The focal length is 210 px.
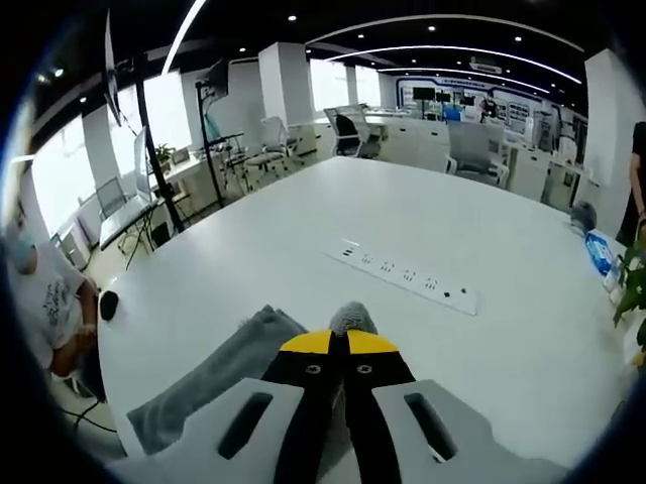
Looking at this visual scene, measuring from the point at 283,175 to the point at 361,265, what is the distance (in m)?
3.150

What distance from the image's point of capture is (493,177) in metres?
1.643

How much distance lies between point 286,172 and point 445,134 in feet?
8.060

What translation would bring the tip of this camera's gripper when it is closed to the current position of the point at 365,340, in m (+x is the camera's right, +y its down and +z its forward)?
(0.005, -0.002, -0.030)

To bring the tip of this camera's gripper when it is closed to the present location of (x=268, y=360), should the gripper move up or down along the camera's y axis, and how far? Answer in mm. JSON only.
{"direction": "down", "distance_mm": 111}

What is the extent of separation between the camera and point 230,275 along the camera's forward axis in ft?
1.258

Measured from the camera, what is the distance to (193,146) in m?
3.507

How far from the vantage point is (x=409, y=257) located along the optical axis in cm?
38.4

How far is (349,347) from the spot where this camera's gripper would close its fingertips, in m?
0.036

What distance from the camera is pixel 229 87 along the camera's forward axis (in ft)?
11.155

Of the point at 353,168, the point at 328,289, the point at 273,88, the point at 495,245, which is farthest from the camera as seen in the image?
the point at 273,88

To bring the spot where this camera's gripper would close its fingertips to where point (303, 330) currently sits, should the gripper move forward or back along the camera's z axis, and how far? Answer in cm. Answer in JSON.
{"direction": "forward", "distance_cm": 15.1}

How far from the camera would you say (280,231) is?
501 mm

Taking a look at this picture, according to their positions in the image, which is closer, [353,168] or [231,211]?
[231,211]

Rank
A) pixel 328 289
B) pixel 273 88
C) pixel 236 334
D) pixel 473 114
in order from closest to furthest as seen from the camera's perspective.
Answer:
pixel 236 334, pixel 328 289, pixel 473 114, pixel 273 88

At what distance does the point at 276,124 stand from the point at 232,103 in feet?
6.128

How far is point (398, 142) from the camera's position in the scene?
242.5 centimetres

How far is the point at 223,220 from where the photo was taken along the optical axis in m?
0.586

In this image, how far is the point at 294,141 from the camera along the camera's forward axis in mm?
3461

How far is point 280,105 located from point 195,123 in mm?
1897

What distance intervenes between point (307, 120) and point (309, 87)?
79.1 centimetres

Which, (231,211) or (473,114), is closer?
(231,211)

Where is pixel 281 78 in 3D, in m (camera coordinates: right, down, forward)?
(-1.018, -3.020, 3.188)

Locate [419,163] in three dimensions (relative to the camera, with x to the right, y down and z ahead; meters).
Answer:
(1.027, -0.860, 2.327)

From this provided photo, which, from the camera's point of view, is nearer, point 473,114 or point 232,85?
point 473,114

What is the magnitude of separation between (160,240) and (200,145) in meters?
3.010

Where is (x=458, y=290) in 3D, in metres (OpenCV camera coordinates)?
(0.206, 0.092, 0.301)
